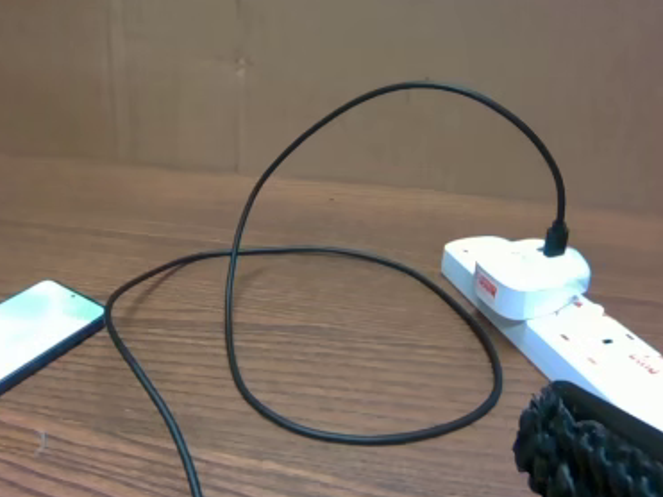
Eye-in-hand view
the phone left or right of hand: Left
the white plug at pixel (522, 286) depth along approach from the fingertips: 24cm
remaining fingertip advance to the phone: 25cm
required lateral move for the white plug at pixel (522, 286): Right
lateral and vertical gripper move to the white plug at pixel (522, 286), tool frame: Right: 17cm / down: 13cm
